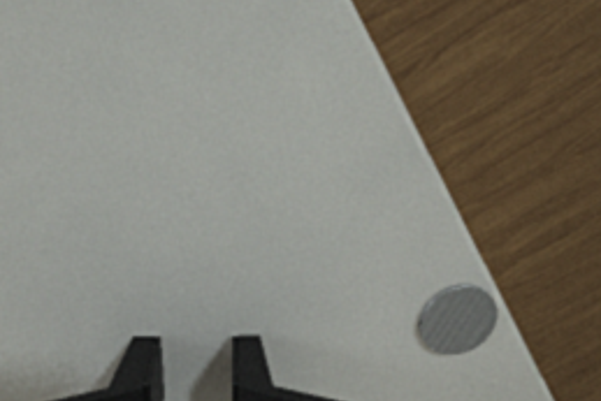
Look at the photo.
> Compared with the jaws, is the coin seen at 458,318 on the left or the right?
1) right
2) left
1) right
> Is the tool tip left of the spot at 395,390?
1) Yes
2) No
1) Yes
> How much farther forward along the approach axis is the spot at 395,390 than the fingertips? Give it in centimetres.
0.5 centimetres
